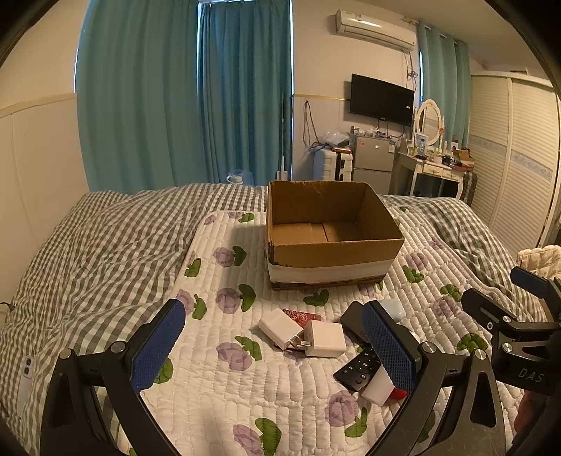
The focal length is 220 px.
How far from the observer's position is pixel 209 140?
201.4 cm

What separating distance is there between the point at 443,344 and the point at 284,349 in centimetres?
22.9

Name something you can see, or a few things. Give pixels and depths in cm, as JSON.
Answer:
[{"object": "bed", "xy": [105, 245], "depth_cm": 32.8}]

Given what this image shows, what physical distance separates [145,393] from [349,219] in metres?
0.502

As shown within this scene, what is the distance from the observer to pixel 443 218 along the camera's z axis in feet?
1.274

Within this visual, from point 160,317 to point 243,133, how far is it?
2266 mm

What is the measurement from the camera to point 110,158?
821 mm

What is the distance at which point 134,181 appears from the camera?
1.055 m

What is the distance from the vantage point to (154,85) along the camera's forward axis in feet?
3.238

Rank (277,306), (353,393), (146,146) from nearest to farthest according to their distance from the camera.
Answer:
(353,393)
(277,306)
(146,146)

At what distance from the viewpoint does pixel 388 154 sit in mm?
1637

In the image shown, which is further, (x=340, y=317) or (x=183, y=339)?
(x=340, y=317)

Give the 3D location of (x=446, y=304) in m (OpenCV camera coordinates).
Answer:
(0.289, 0.107, 0.259)

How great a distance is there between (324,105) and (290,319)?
2.135 metres

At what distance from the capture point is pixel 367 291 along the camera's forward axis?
35.9cm

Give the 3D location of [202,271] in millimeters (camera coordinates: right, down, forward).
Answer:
(-122, 55, 362)

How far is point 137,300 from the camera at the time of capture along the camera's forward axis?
9.58 inches

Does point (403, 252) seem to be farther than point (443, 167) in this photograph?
No
